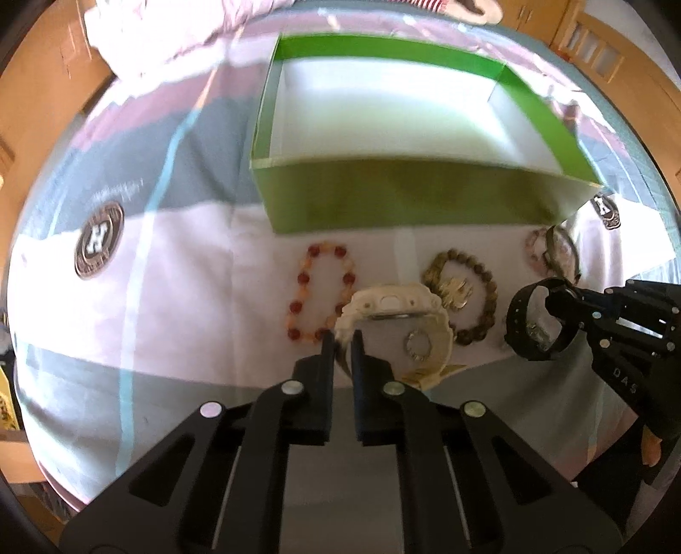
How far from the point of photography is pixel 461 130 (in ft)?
0.766

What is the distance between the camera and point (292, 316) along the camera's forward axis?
0.160 meters

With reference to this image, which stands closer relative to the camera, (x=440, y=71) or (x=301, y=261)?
(x=301, y=261)

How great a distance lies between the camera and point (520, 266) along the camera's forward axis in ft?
0.587

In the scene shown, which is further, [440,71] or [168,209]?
[440,71]

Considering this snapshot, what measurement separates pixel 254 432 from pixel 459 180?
0.153 m

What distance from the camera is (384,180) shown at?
0.435ft

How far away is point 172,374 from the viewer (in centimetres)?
14.1

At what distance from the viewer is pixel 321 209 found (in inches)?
6.08

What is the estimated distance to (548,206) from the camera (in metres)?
0.164

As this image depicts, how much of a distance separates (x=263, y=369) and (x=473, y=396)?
0.452ft

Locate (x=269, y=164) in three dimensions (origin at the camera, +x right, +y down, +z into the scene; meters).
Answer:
(-0.034, -0.051, 0.113)

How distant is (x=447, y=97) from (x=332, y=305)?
0.293 m

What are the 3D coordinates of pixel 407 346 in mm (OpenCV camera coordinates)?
(40, 45, 148)

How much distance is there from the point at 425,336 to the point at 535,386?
111mm

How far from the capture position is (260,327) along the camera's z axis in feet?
0.513

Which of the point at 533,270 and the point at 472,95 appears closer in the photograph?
the point at 533,270

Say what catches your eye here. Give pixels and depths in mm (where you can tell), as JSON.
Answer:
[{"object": "black watch", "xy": [534, 326], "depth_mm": 130}, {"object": "brown bead bracelet", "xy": [466, 294]}, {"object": "bedsheet", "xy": [179, 273], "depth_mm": 166}, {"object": "cream-coloured watch", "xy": [398, 313]}, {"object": "open green box", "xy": [409, 200], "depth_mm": 153}, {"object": "red-and-orange bead bracelet", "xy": [321, 292]}]
